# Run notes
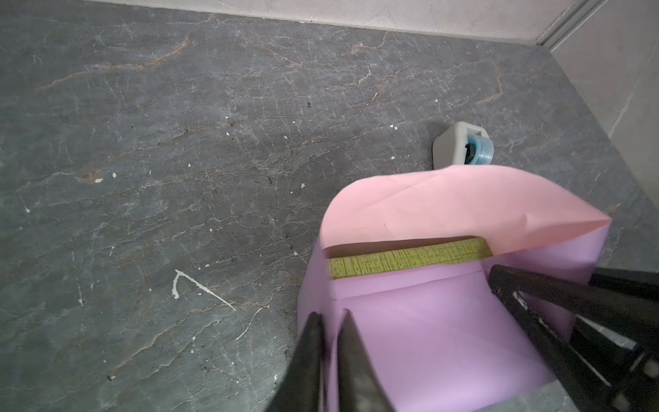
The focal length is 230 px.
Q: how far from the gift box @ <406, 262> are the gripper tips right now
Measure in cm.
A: 6.7
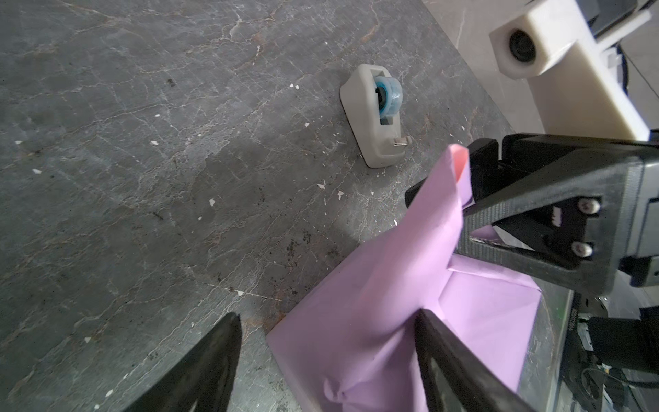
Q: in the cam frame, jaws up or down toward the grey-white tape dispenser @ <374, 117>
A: up
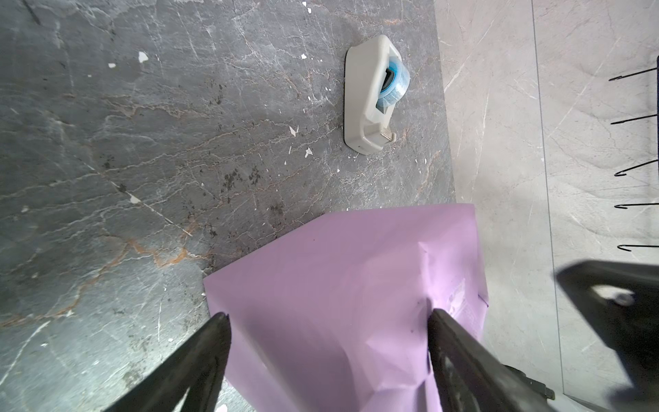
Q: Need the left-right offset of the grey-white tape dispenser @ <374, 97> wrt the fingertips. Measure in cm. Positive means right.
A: 5.5
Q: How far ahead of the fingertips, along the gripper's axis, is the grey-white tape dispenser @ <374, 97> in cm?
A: 21.3
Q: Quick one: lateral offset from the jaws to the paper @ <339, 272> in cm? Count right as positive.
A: 0.5
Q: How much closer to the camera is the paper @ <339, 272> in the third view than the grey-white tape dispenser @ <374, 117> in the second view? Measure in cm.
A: 18.1
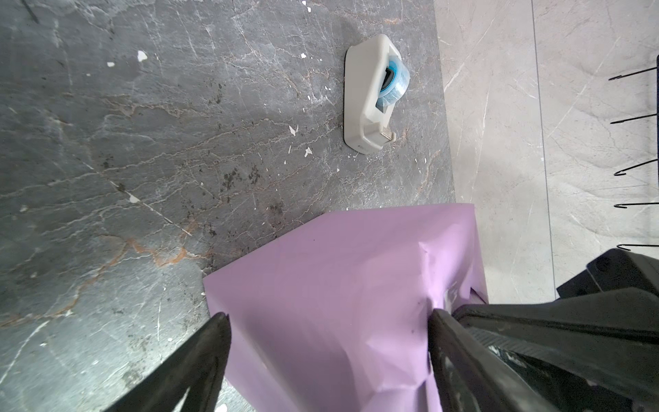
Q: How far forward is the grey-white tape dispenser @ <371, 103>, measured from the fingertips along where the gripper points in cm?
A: 20.9
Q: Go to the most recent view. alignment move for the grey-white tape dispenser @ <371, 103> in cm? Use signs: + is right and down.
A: [5.0, -5.9]
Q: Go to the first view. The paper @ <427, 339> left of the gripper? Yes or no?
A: No.
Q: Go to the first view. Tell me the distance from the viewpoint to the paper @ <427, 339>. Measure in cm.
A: 12.1
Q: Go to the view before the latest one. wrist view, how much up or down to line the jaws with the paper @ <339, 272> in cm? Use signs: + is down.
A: -1.5
